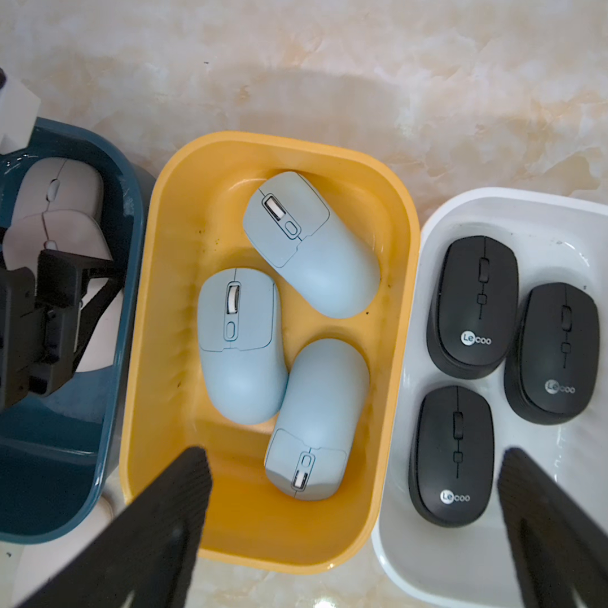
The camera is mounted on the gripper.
the yellow bin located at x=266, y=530 distance along gripper axis: 89 mm
remaining stroke from the jaw tips to the light blue mouse located at x=240, y=339: 143 mm
the yellow bin alignment move from the tool axis: Left: 61 mm, then down: 175 mm
the light blue mouse located at x=240, y=339 sideways correction: Left: 80 mm
